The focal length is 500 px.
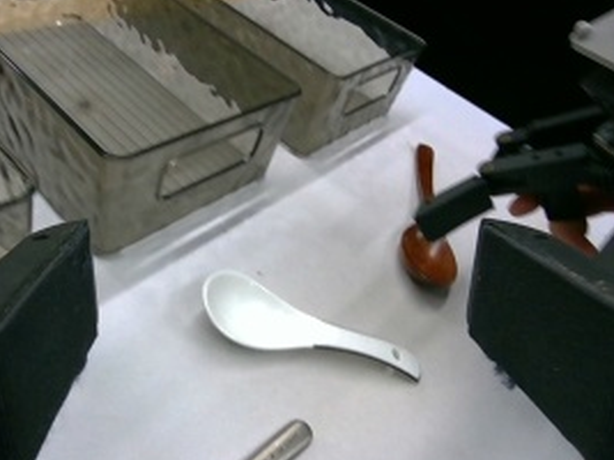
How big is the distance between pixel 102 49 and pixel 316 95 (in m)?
0.198

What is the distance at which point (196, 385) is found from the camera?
9.72 inches

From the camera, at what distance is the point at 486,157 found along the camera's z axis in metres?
0.515

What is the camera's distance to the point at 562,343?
8.2 cm

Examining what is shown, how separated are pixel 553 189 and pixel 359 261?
0.129 meters

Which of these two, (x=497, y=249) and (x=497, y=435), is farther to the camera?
(x=497, y=435)

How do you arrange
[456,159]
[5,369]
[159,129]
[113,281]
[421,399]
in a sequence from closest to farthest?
[5,369] → [113,281] → [421,399] → [159,129] → [456,159]

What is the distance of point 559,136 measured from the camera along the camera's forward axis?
0.268 m

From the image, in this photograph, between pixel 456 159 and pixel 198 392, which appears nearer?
pixel 198 392

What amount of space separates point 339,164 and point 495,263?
332mm

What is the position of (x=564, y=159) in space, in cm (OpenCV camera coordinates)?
(12.3, -3.4, 25.6)

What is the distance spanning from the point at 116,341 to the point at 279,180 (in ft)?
0.592

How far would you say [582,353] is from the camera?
0.078 metres

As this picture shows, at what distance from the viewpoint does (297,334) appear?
278 mm

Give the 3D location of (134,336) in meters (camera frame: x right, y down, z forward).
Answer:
(-0.089, 0.055, 0.250)

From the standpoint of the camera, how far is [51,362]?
76 millimetres

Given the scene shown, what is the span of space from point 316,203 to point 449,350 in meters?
0.135

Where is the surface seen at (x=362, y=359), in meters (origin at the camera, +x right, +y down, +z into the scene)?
(0.031, 0.074, 0.295)

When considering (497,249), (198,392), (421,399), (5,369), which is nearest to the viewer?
(5,369)

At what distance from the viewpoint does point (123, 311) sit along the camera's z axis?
0.845 ft

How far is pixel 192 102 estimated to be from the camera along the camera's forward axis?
395 millimetres

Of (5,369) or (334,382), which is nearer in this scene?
(5,369)

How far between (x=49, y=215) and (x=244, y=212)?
4.95 inches
